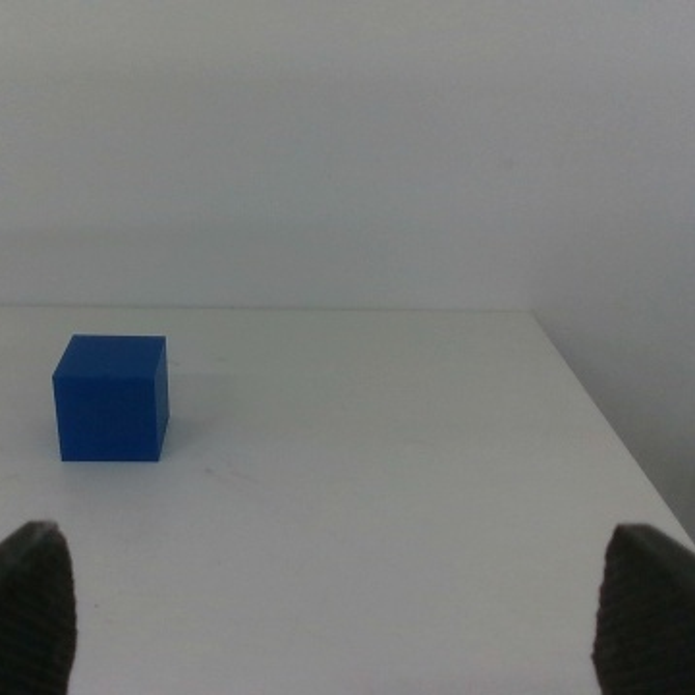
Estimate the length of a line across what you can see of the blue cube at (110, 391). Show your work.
True span ≈ 6.7 cm
Opposite edges: (110, 336), (110, 460)
Span in the image = 460 - 336 = 124 px
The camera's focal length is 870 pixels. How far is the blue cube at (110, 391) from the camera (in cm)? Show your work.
Distance = focal length · true span / span in the image = 870 · 6.7 / 124 = 47.0 cm
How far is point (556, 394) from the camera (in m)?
0.555
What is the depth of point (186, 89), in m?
0.599
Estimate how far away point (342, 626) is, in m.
0.358
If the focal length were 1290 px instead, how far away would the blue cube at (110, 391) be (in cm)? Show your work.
Distance = focal length · true span / span in the image = 1290 · 6.7 / 124 = 69.7 cm
